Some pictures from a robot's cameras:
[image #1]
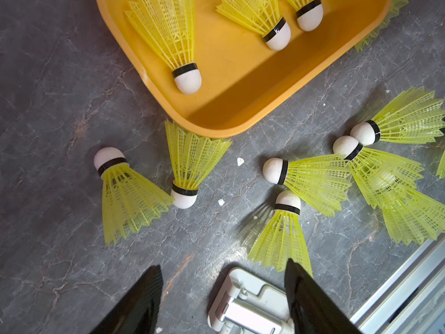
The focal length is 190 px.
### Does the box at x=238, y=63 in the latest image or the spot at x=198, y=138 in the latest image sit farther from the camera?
The box at x=238, y=63 in the latest image, by depth.

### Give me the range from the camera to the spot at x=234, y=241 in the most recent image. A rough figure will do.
Approximately 22 cm.

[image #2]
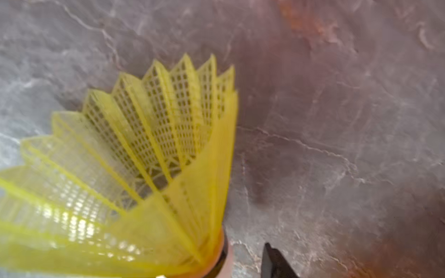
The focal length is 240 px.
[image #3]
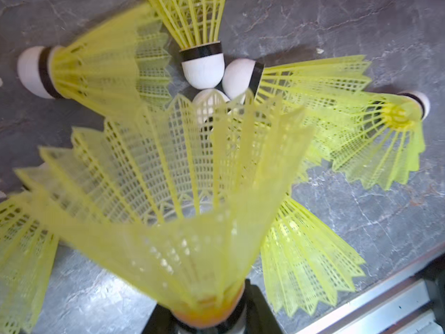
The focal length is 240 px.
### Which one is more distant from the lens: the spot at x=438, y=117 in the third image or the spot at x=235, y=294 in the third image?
The farther one is the spot at x=438, y=117 in the third image.

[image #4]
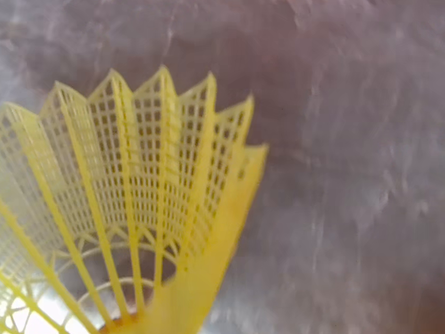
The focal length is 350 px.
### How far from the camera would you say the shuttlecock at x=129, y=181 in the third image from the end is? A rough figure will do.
Approximately 9 cm.

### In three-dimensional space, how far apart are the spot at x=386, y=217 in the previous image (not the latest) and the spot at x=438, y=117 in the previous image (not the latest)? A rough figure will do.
Around 9 cm, point to point.

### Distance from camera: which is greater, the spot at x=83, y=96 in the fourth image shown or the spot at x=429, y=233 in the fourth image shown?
The spot at x=429, y=233 in the fourth image shown is further away.

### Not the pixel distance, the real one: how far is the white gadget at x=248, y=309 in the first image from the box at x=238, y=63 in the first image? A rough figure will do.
~25 cm

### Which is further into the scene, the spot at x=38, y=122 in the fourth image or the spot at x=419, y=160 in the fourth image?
Looks like the spot at x=419, y=160 in the fourth image.

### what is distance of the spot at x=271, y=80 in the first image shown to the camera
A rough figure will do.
Depth: 22 cm.

